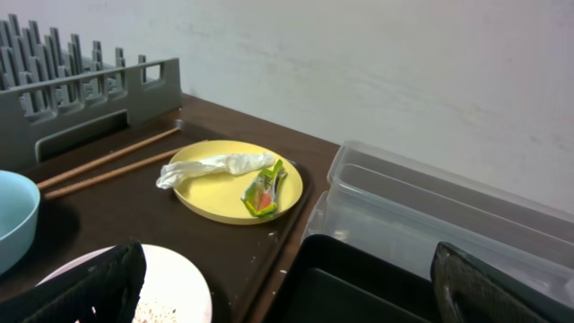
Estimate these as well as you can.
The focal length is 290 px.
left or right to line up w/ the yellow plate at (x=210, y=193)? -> Left.
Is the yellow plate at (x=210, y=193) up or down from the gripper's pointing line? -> Down.
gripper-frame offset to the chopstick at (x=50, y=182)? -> Left 27.3 cm, down 9.1 cm, forward 22.0 cm.
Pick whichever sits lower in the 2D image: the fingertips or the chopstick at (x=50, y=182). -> The fingertips.
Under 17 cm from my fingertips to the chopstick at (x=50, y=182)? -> Nope.
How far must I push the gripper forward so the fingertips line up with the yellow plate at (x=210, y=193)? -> 25.9 cm.
